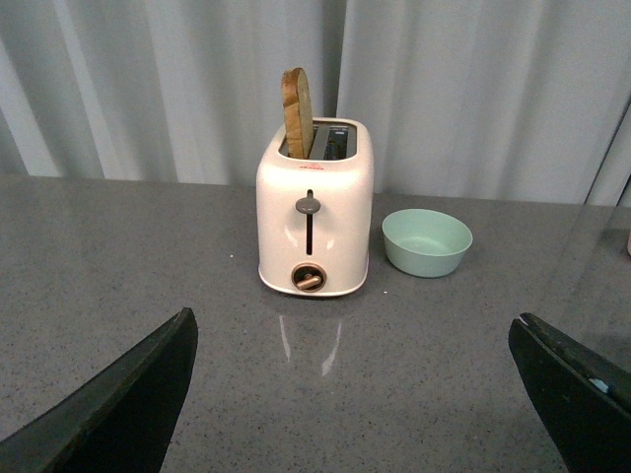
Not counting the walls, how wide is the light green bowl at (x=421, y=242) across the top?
4.6 inches

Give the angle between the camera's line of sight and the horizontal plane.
31°

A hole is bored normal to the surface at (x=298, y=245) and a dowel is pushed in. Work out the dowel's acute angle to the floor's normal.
90°

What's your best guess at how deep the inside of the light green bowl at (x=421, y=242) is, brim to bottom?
1.6 inches

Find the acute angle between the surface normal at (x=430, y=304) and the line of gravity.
0°

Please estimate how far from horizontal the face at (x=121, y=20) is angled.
82°

